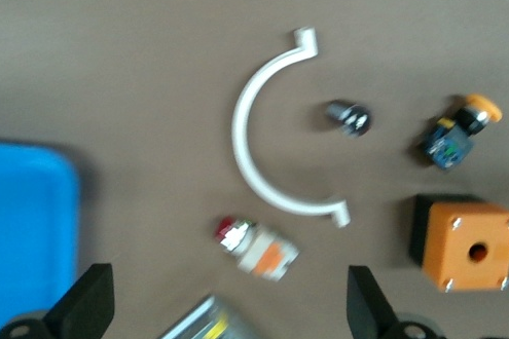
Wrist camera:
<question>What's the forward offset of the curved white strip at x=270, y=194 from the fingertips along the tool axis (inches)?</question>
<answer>8.7 in.</answer>
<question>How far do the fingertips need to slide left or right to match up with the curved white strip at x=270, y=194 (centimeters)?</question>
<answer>I'd say 2.5 cm right.</answer>
